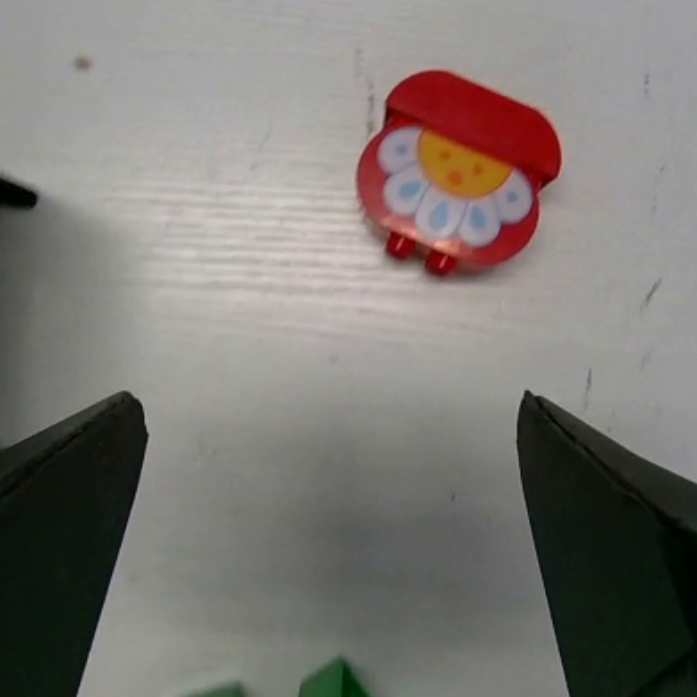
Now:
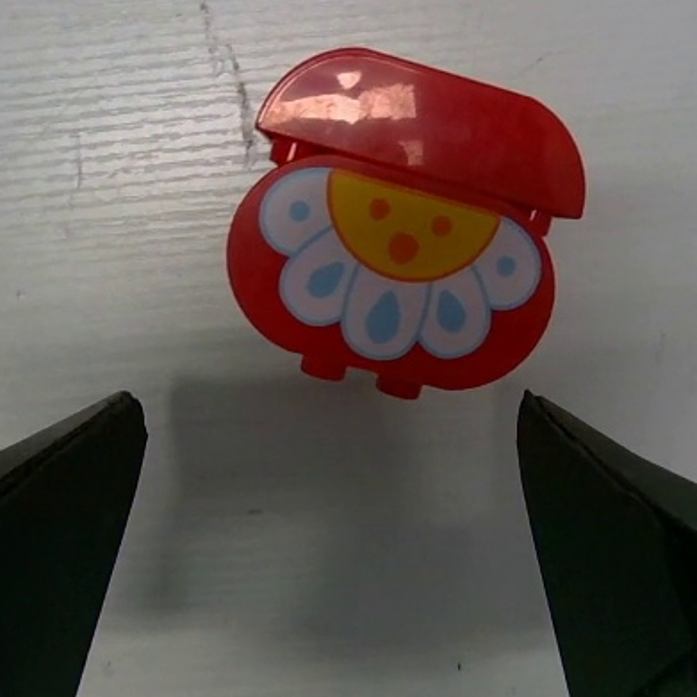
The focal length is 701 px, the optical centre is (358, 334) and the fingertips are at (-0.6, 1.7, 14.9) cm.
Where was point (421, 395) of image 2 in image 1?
[450, 278]
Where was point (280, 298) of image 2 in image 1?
[383, 197]
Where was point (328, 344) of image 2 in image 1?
[406, 226]
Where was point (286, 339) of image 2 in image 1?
[382, 220]
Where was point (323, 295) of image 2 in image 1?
[407, 198]
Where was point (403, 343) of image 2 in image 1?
[448, 231]
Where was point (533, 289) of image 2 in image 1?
[526, 213]
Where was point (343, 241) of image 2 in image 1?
[422, 170]
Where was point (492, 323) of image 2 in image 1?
[500, 229]
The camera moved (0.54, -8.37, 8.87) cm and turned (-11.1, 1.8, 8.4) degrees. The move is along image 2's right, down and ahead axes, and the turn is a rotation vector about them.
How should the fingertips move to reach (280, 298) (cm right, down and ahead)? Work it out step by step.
Same point in image 1: (383, 197)
Lens distortion: small
With the camera's turn undone = (383, 197) rotated by (11.1, -1.8, -8.4) degrees = (330, 48)
Disparity in y = 48 − 298 = -250 px
Pixels from centre = 48 − 334 = -286 px
Depth = (focal length × move down − pixels from centre × move ahead) ÷ disparity = (701 × (-8.37) − (-286) × 8.87) ÷ (-250) = (-5867.37 − (-2536.82)) ÷ (-250) = -3330.55 ÷ (-250) = 13.3 cm
Right of the camera = (x − centre x) × depth ÷ focal length = (280 − 358) × 13.3 ÷ 701 = -1.5 cm
Down from the camera = (y − centre y) × depth ÷ focal length = (298 − 334) × 13.3 ÷ 701 = -0.7 cm
Offset = (right, down, depth) − fingertips = (-1.5, -0.7, 13.3) − (-0.6, 1.7, 14.9) = (-0.9, -2.4, -1.6) cm
Between the fingers? no
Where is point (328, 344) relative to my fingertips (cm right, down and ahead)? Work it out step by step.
Same point in image 1: (406, 226)
Lens distortion: small
With the camera's turn undone = (406, 226) rotated by (11.1, -1.8, -8.4) degrees = (358, 77)
Disparity in y = 77 − 344 = -267 px
Pixels from centre = 77 − 334 = -257 px
Depth = (focal length × move down − pixels from centre × move ahead) ÷ disparity = (701 × (-8.37) − (-257) × 8.87) ÷ (-267) = (-5867.37 − (-2279.59)) ÷ (-267) = -3587.78 ÷ (-267) = 13.4 cm
Right of the camera = (x − centre x) × depth ÷ focal length = (328 − 358) × 13.4 ÷ 701 = -0.6 cm
Down from the camera = (y − centre y) × depth ÷ focal length = (344 − 334) × 13.4 ÷ 701 = 0.2 cm
Offset = (right, down, depth) − fingertips = (-0.6, 0.2, 13.4) − (-0.6, 1.7, 14.9) = (0.0, -1.5, -1.5) cm
Between the fingers? no
